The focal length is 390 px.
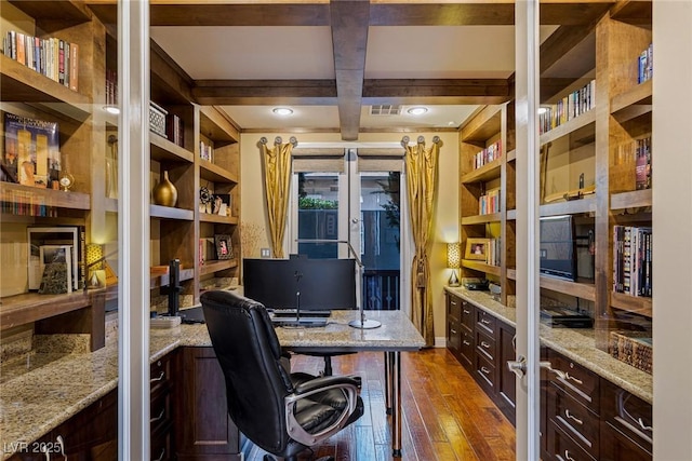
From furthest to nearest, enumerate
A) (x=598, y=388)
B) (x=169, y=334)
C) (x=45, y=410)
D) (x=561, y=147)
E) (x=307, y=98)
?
1. (x=307, y=98)
2. (x=169, y=334)
3. (x=561, y=147)
4. (x=598, y=388)
5. (x=45, y=410)

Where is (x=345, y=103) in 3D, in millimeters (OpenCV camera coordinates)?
(-5, -1158, 3498)

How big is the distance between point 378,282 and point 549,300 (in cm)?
373

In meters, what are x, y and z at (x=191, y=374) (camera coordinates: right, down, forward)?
(-0.91, 0.85, 2.28)

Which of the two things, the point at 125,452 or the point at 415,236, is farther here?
the point at 415,236

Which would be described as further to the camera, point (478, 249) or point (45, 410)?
point (478, 249)

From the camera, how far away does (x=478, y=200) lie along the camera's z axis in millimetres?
4844

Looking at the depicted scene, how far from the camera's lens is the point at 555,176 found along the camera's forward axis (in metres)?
1.72

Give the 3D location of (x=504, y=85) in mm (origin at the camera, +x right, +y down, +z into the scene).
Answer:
(1372, -1255, 3338)

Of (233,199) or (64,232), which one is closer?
(64,232)

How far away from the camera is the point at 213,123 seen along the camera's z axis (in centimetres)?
404

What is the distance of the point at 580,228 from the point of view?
6.48ft

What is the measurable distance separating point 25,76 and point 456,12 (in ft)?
6.59

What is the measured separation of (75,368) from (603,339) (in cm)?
239

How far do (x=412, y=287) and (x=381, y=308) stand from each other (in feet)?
1.94

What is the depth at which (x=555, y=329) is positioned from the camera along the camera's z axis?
1601 millimetres

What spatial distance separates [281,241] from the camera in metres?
4.90

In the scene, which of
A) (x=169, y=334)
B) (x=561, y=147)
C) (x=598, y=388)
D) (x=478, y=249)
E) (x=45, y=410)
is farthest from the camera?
(x=478, y=249)

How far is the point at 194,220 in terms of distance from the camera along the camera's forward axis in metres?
3.44

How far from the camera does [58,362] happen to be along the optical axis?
1.77 m

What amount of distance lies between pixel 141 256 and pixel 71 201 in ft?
2.11

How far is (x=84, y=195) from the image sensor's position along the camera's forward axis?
5.97 feet

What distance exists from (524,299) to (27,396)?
1.80 metres
